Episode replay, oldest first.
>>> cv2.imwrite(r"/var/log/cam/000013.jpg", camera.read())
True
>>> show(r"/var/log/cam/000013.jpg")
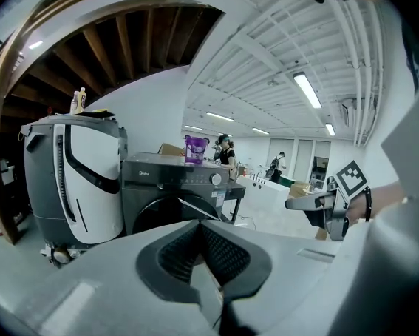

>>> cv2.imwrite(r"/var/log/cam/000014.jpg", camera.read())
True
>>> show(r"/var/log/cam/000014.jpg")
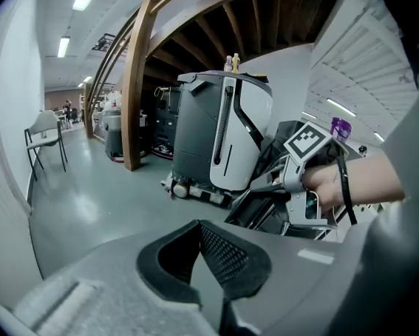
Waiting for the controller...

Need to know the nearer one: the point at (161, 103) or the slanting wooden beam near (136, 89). The slanting wooden beam near (136, 89).
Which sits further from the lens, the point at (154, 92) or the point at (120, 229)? The point at (154, 92).
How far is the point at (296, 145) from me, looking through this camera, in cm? 16 cm.
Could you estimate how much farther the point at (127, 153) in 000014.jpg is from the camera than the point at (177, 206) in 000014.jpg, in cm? 15 cm.
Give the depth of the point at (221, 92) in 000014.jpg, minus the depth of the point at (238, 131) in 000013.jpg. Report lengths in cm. -501 cm.
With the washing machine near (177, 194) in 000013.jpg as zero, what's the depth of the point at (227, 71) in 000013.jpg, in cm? 133 cm.
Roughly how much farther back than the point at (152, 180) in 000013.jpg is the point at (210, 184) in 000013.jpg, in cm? 14 cm.
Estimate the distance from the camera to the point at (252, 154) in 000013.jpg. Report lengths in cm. 615 cm.
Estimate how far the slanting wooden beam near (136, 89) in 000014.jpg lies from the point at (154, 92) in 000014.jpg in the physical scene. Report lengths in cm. 52 cm.
